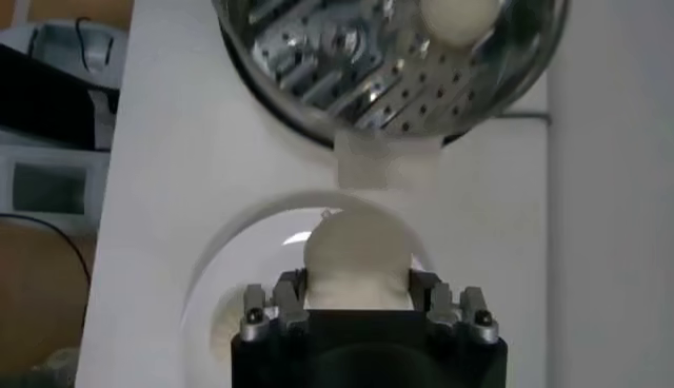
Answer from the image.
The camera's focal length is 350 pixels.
the spot at column 202, row 258 vs the steamer seen at column 358, row 73 nearer camera: the steamer seen at column 358, row 73
the spot at column 210, row 137 distance to camera: 44.8 cm
which nearer the spot at column 43, row 64 or the spot at column 87, row 200: the spot at column 43, row 64
farther-by the spot at column 40, row 170 vs the spot at column 463, row 232: 39.9 cm
camera range to the spot at column 212, row 103: 45.4 cm
measured distance the steamer seen at column 358, row 73 to the spot at column 87, row 200: 88.8 cm
d(the spot at column 212, row 103, the spot at column 43, row 64): 59.7 cm
